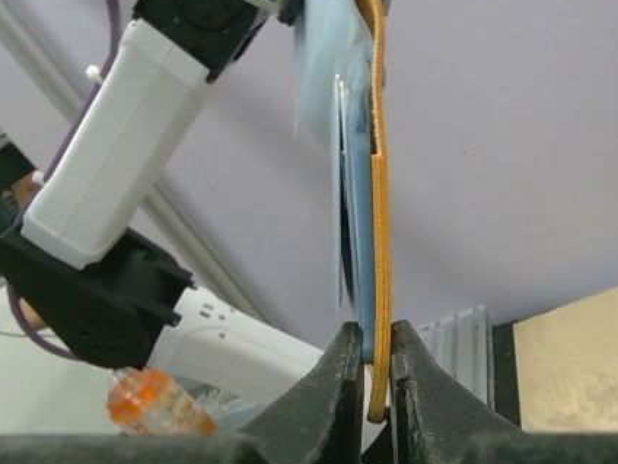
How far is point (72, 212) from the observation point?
1.345ft

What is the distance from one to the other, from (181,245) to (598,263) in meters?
0.546

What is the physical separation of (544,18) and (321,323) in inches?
19.83

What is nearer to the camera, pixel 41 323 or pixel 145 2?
pixel 145 2

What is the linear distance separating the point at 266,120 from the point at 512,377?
1.385 feet

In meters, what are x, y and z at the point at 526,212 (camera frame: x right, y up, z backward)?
(0.267, 0.025, -0.679)

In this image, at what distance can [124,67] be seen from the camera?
0.362 m

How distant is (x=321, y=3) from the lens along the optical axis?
16.6 cm

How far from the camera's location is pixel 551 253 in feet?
2.284

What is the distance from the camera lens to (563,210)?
664 mm

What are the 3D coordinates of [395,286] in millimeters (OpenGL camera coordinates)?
(122, -77, -791)

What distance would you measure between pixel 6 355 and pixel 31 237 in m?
2.503

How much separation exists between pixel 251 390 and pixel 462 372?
32.6 cm

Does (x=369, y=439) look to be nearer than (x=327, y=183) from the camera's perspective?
Yes

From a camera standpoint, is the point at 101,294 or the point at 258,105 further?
the point at 258,105

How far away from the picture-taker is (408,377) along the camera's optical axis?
0.326 feet

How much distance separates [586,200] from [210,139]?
465 mm

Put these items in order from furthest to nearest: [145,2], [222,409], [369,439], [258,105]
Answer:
[222,409] > [258,105] > [369,439] > [145,2]

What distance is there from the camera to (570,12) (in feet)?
1.835

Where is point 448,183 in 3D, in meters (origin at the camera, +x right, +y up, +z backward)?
(0.170, 0.059, -0.688)

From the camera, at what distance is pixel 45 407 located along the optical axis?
2.606 metres

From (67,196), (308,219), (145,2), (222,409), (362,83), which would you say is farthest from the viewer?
(222,409)

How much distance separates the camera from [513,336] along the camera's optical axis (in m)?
0.695
